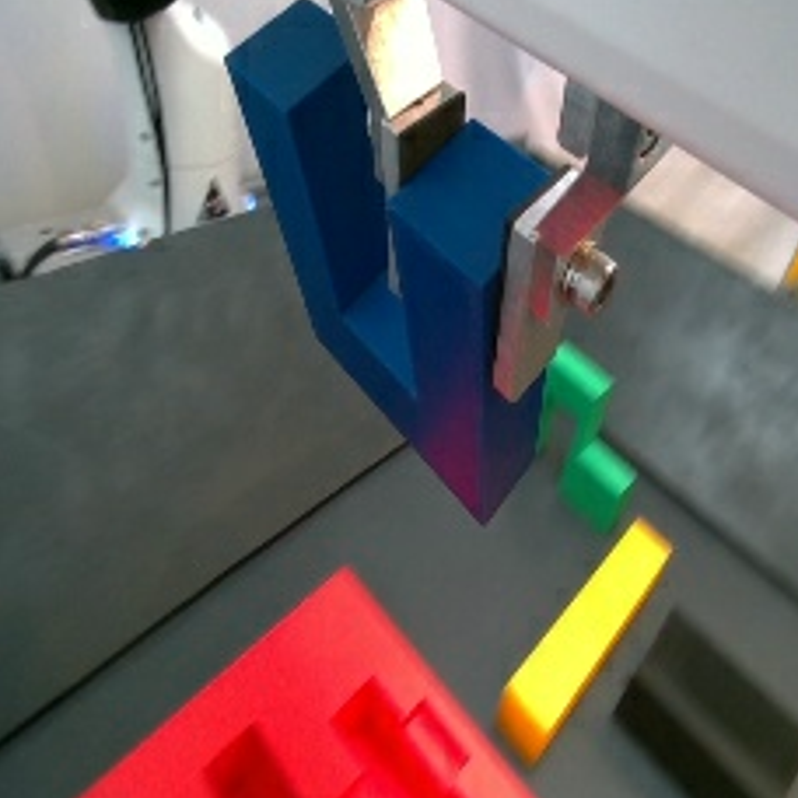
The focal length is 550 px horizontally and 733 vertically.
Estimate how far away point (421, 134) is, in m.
0.128
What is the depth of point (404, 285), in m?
0.141
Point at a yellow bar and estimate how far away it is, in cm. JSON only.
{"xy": [554, 677], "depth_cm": 40.1}
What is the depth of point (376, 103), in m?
0.125
